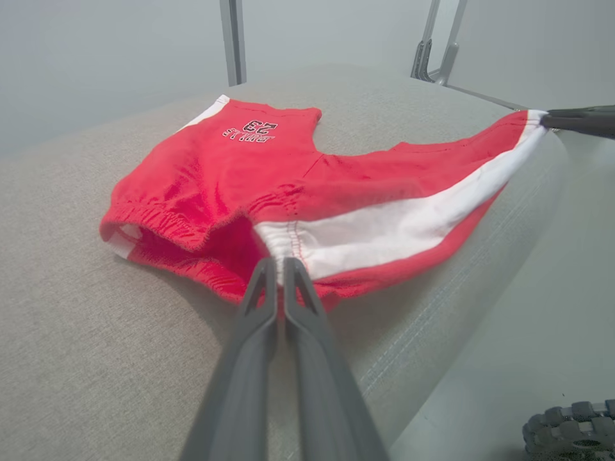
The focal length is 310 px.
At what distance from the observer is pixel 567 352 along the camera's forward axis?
60.2 centimetres

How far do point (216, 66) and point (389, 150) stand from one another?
2.073ft

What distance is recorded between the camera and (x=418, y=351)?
231 millimetres

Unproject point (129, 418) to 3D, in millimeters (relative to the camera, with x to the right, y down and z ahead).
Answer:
(-97, 103, 159)

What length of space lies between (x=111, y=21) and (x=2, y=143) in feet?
1.040

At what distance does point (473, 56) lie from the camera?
127.4 centimetres

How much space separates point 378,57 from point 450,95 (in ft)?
2.685

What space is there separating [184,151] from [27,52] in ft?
1.708

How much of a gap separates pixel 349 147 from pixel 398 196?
0.199m

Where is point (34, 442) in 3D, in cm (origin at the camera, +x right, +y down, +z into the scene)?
(-14.1, 10.9, 14.2)

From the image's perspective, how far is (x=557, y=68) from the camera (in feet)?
3.539

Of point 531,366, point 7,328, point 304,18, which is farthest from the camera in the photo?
point 304,18

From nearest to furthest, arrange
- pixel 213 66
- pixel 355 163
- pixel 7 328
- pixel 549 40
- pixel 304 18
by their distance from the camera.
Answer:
pixel 7 328 < pixel 355 163 < pixel 213 66 < pixel 304 18 < pixel 549 40

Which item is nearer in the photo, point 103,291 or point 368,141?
point 103,291

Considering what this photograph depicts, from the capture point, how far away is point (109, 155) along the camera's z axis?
334 mm

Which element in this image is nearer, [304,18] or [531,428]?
[531,428]

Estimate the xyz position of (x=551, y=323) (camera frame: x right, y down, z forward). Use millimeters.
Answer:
(495, 189, 648)

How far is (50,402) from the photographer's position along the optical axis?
155 millimetres

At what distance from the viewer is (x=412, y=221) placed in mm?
185

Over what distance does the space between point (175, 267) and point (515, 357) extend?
642mm

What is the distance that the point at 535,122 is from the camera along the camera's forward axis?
0.867ft

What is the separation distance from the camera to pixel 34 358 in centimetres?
16.8

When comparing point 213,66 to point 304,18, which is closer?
point 213,66
